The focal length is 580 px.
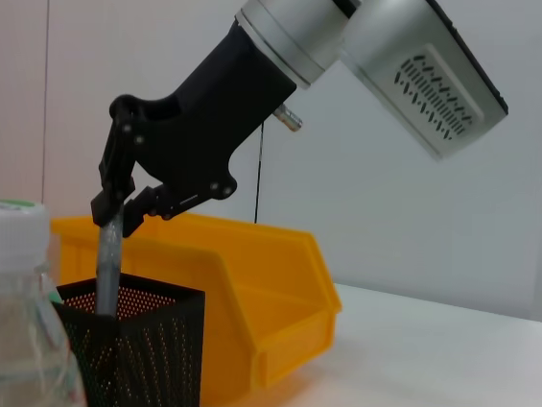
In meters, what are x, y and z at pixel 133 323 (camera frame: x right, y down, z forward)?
(-0.068, 0.060, 0.291)

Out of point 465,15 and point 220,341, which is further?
point 465,15

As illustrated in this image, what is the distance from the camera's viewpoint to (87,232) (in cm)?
47.0

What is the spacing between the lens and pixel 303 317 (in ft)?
1.671

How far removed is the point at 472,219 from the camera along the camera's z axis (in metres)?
0.762

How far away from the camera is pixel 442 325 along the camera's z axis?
2.203ft

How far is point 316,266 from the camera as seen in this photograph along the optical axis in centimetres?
50.8

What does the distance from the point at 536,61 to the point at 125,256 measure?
559 millimetres

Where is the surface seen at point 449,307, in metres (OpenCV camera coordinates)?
(0.227, 0.133, 0.747)

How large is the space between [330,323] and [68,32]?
1.182 ft

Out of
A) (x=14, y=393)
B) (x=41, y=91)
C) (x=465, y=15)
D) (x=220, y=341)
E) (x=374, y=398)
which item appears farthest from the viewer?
(x=465, y=15)

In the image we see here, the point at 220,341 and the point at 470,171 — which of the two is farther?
the point at 470,171

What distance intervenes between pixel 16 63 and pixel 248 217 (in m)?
0.439

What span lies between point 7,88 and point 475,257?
580 millimetres

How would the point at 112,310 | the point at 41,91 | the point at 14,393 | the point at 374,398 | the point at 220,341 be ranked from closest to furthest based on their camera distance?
the point at 14,393, the point at 112,310, the point at 220,341, the point at 374,398, the point at 41,91

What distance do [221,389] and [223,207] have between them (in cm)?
41.8

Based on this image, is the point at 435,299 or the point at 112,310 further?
the point at 435,299

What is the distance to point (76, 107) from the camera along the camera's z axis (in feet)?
1.873

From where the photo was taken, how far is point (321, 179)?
0.845m

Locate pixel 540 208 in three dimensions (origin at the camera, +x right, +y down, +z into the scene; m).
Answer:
(0.335, 0.007, 0.732)

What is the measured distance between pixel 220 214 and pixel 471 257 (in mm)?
340

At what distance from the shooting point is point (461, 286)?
0.772 m

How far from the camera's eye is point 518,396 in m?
0.492
